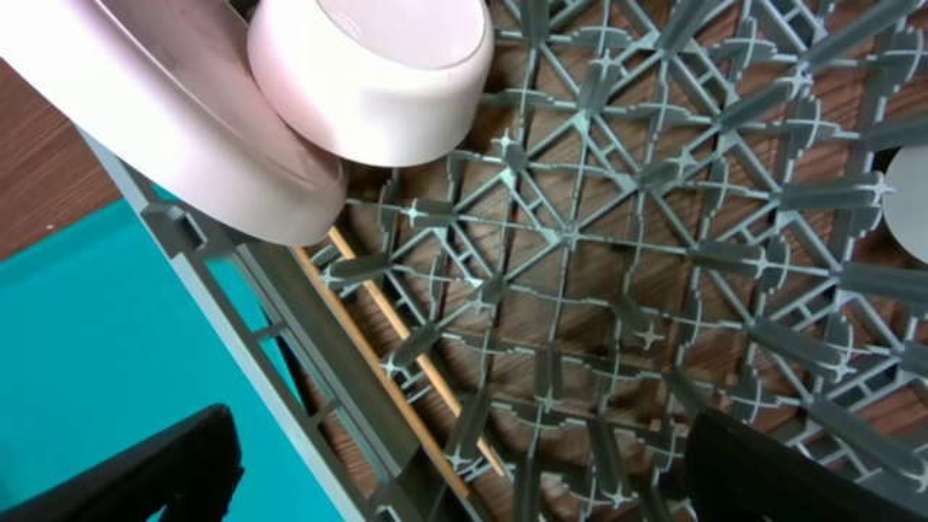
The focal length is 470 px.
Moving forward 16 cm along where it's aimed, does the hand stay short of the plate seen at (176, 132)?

Nope

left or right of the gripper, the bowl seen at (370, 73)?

left

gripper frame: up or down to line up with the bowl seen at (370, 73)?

up

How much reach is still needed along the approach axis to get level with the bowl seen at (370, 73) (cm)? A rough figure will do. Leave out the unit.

13

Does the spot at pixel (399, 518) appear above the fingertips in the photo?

Nope

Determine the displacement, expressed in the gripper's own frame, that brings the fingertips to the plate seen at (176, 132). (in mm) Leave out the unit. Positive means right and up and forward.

[-82, 48, 65]

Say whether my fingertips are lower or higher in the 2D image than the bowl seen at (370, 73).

Lower

